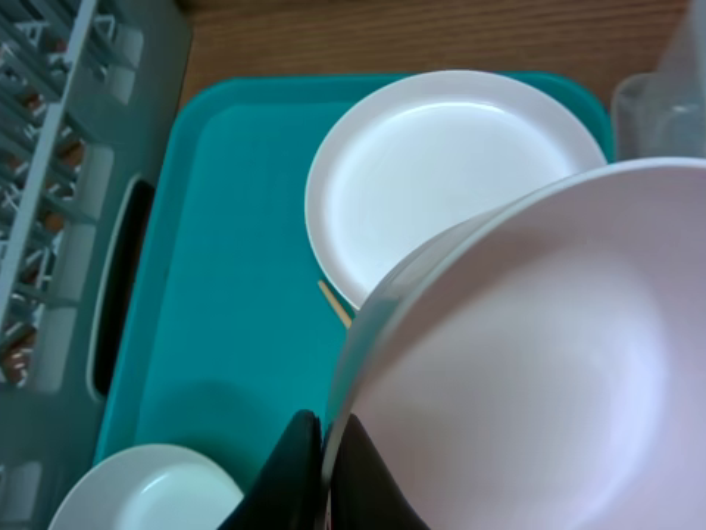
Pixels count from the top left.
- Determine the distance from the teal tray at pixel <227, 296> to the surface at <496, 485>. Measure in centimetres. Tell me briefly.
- About 22.9 cm, straight-line.
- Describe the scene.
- A black gripper holds the rim of a large white bowl over a teal tray. A white plate and a smaller white dish are also on or over the tray, with a thin tan stick partly showing. A grey plastic crate stands on the left, and a translucent container is at the upper right.
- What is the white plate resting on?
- The teal tray
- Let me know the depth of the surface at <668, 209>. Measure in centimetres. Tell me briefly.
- Estimated at 10.8 cm.
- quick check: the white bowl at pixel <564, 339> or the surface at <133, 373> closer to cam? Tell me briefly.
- The white bowl at pixel <564, 339> is closer to the camera.
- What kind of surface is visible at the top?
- A brown wood-grain surface
